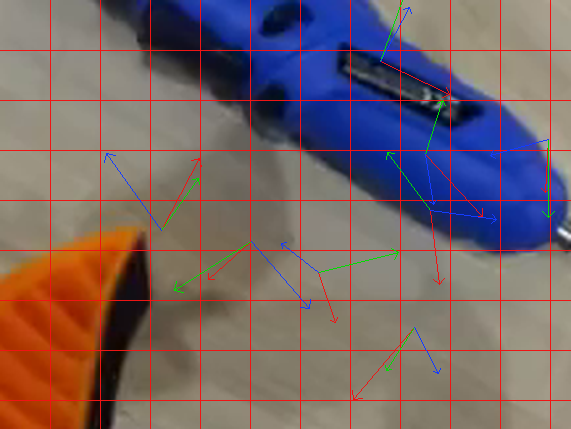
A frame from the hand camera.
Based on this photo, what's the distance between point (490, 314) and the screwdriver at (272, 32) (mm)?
95
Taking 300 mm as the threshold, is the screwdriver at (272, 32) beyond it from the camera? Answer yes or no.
No.
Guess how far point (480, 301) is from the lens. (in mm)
221
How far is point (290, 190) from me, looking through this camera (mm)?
203
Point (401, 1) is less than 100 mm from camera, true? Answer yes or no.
No.
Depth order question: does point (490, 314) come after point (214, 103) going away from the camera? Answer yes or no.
Yes.
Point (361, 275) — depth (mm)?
217
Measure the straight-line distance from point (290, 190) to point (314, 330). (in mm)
41
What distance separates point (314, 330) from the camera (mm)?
228
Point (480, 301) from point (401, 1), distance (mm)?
78
